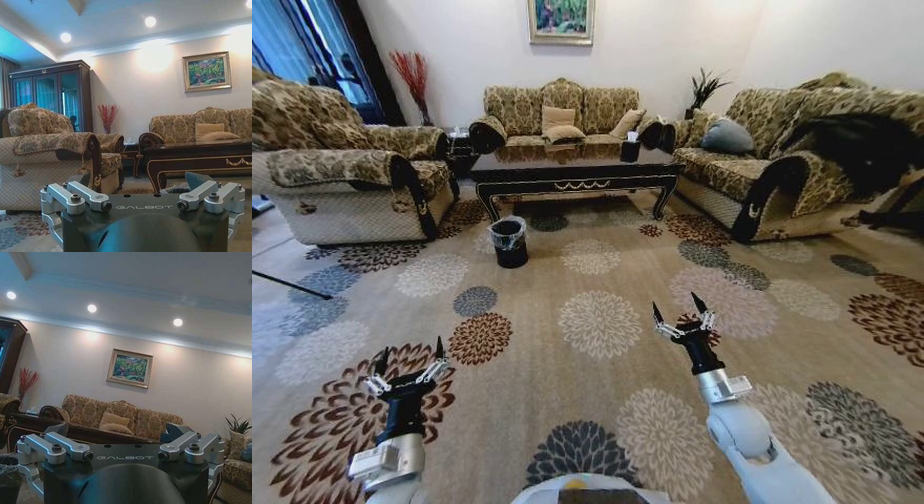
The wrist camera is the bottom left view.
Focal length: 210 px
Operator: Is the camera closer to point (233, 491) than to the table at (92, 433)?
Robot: No.
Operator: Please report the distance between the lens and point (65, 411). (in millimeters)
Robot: 3287
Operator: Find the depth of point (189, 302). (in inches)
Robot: 125.1
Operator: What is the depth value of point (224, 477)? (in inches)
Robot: 79.0
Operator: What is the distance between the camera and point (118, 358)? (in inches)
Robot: 157.0
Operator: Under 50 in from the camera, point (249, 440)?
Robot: No.
